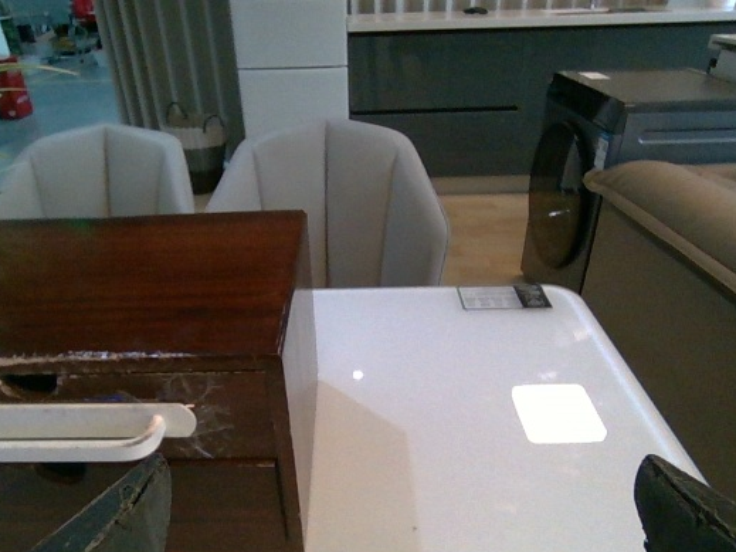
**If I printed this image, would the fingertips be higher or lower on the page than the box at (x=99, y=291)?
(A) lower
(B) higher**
A

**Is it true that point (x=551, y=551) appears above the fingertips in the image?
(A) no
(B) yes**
A

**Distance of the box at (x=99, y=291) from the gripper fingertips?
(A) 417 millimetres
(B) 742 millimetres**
A

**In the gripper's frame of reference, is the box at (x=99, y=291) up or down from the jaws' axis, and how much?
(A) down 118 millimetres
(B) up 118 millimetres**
A

